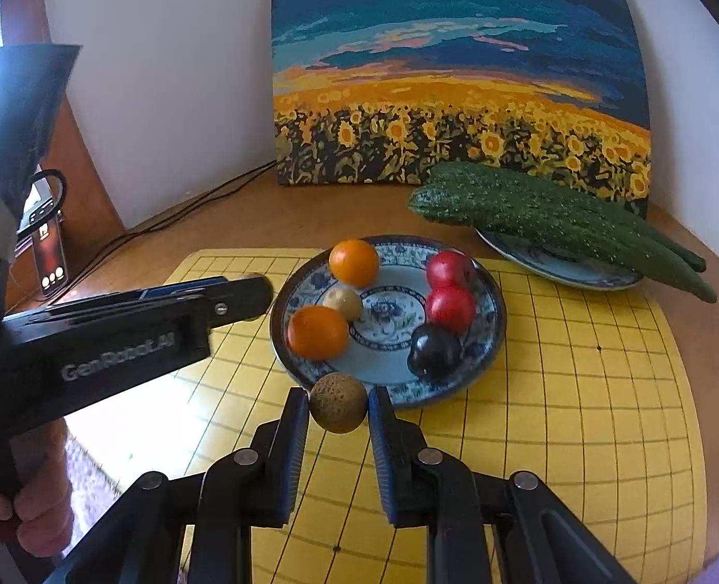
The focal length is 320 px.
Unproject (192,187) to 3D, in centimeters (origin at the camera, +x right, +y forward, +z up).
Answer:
(-27.1, 45.3, 17.8)

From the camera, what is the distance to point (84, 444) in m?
0.146

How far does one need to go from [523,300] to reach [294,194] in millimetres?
298

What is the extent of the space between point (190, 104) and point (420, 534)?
55.7cm

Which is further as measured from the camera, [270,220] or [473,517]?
[270,220]

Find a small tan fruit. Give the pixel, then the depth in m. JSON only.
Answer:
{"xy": [343, 302], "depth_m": 0.188}

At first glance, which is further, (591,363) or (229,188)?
(229,188)

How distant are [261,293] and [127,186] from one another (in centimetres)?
44.8

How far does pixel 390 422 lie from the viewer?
0.092 meters

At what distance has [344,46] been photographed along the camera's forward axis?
12.07 inches

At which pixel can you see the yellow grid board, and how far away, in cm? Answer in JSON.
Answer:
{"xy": [572, 407], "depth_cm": 14.0}

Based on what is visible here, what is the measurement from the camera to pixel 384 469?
0.075 m

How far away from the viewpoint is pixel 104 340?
0.176 ft

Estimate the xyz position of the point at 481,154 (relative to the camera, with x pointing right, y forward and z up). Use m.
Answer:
(0.138, 0.316, 0.156)

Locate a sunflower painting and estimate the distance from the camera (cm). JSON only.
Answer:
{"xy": [458, 82], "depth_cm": 29.0}

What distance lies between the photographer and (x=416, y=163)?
0.344 meters

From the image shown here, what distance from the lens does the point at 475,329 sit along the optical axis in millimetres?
184

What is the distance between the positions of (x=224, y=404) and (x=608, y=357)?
247 mm

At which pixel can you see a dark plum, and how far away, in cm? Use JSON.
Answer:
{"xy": [435, 350], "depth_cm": 15.2}

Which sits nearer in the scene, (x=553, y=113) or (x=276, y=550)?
(x=276, y=550)

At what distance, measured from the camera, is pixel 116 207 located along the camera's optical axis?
40.1 centimetres
